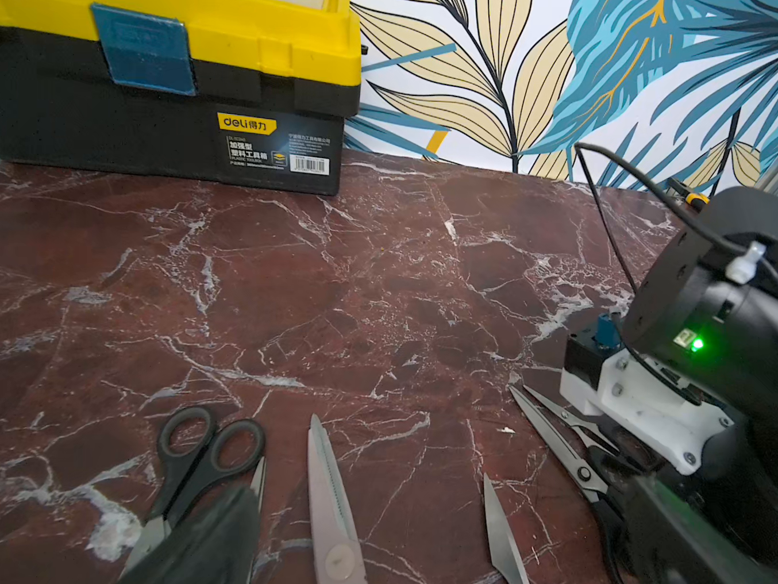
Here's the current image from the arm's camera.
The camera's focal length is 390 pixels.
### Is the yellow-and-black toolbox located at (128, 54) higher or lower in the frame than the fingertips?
higher

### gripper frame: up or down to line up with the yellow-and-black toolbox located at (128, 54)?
up

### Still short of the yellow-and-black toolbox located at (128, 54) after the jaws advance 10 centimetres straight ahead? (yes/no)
yes

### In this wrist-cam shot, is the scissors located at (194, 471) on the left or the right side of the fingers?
left

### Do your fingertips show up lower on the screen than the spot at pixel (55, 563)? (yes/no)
no

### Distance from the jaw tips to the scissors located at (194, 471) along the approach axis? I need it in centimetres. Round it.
approx. 10 centimetres

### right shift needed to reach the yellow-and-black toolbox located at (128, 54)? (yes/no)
no

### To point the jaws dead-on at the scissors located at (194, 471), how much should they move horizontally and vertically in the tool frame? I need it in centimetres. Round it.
left 15 centimetres / down 12 centimetres

